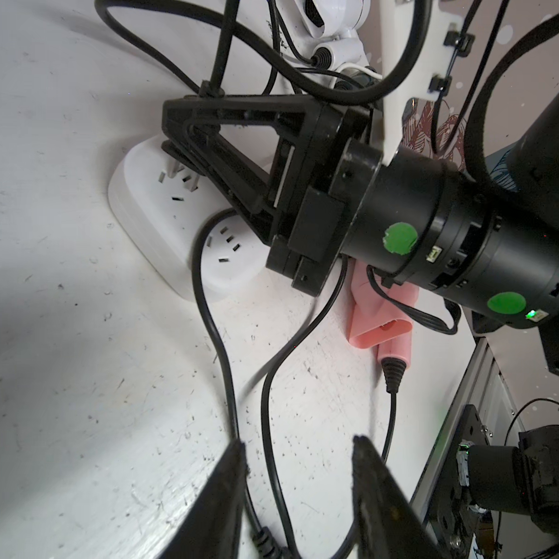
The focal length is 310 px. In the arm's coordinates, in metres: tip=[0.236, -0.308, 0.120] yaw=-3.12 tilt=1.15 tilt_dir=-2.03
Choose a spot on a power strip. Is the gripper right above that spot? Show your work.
Power strip: pixel (165, 201)
Going straight down, the gripper lands at: (150, 448)
Offset right in the image ≈ -0.030 m (measured parallel to the ground, though from here the point appears right of the landing spot)
Offset up in the image ≈ 0.114 m
Image right, in the arm's axes = (cos(yaw), sin(yaw)) = (cos(-3.12), sin(-3.12)) = (-1.000, -0.022)
Image up, in the arm's axes = (-sin(yaw), cos(yaw)) = (0.022, -1.000)
Move = offset right · image right + offset up · image up = -0.030 · (-1.000, -0.022) + 0.114 · (0.022, -1.000) = (0.033, -0.113) m
Goal = tip + move = (0.236, -0.308) + (0.033, -0.113) = (0.269, -0.421) m
Distance to move = √(0.033² + (-0.113)²) = 0.118 m
Lined up (within 0.02 m)? 0.118 ≥ 0.02, so no
